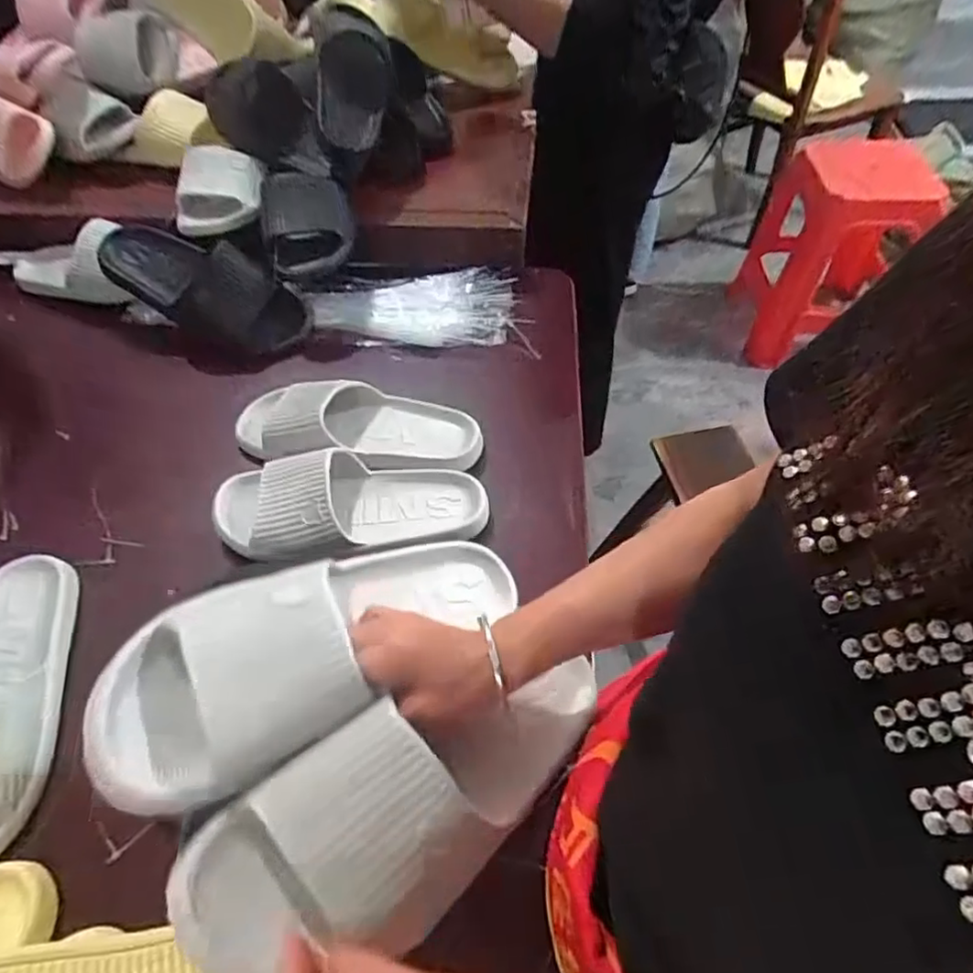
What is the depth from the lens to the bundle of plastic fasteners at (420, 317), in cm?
82.5
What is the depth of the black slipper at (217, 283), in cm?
80.5
